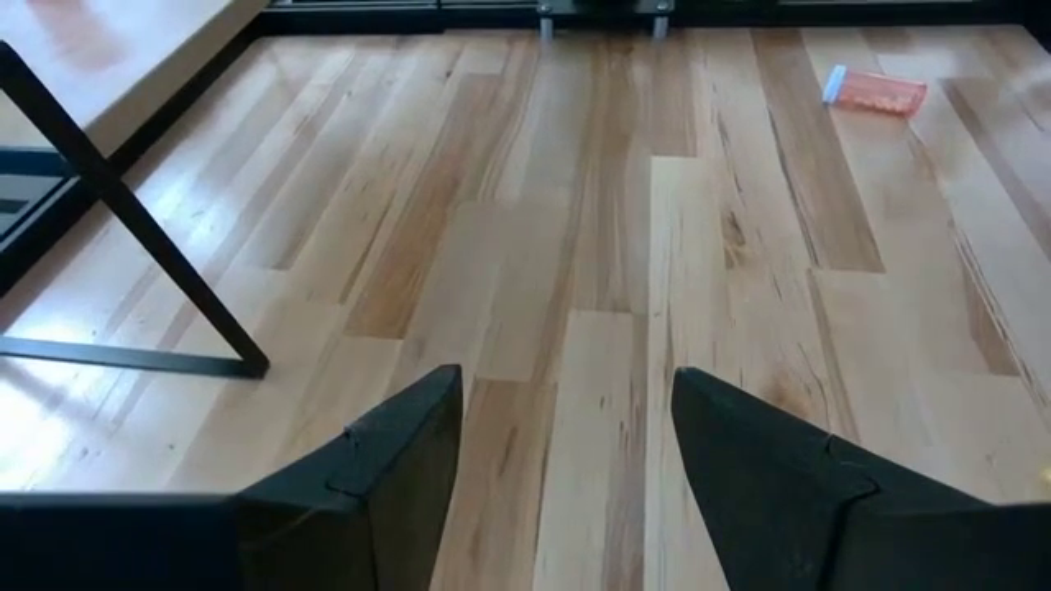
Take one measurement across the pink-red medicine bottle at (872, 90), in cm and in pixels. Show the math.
Real size ~ 7.0 cm
Endpoints: (826, 83), (924, 99)
Size in the image = sqrt((924 - 826)**2 + (99 - 83)**2) = 99 px
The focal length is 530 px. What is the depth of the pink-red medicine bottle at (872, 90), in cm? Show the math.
Distance = focal length * real size / size in the image = 530 * 7.0 / 99 = 37.5 cm
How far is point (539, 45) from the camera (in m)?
0.50
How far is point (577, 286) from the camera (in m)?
0.31
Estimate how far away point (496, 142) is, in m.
0.40
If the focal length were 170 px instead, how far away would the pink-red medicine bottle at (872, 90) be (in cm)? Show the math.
Distance = focal length * real size / size in the image = 170 * 7.0 / 99 = 12.0 cm
